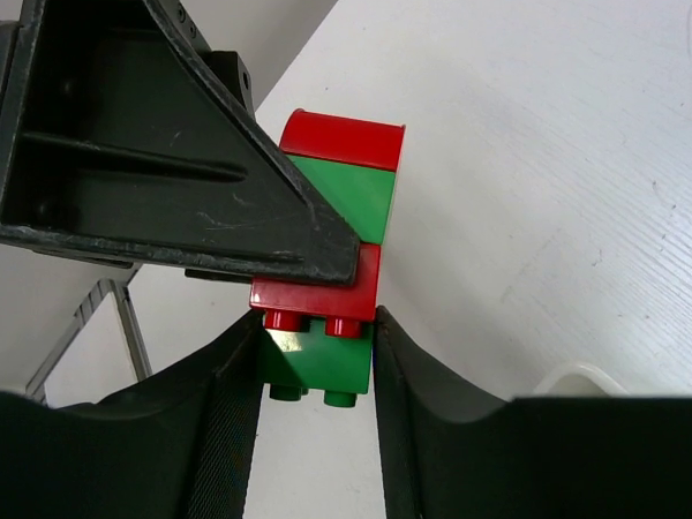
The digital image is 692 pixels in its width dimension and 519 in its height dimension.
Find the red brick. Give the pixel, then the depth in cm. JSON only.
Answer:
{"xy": [323, 292], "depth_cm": 11.6}

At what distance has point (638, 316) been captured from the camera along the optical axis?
0.887ft

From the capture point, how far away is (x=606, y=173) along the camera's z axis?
0.982 feet

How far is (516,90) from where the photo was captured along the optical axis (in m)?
0.351

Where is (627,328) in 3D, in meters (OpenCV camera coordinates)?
(0.170, 0.042, 0.272)

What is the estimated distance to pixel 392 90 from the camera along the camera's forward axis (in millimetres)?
425

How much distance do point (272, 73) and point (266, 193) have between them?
19.91 inches

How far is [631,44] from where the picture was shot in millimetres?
308

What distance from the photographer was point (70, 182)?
0.362 ft

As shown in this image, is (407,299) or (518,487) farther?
(407,299)

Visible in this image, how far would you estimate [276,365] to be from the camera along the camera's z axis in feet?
0.403

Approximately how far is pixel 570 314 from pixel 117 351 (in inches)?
22.27

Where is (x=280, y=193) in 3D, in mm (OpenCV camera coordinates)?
(-16, -16, 109)

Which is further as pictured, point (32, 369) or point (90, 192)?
point (32, 369)

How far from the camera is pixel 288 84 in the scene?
520 millimetres

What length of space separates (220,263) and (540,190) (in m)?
0.279

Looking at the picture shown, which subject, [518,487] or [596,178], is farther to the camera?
[596,178]

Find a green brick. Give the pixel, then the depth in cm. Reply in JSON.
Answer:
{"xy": [317, 354], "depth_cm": 12.2}

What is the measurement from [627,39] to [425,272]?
0.213m
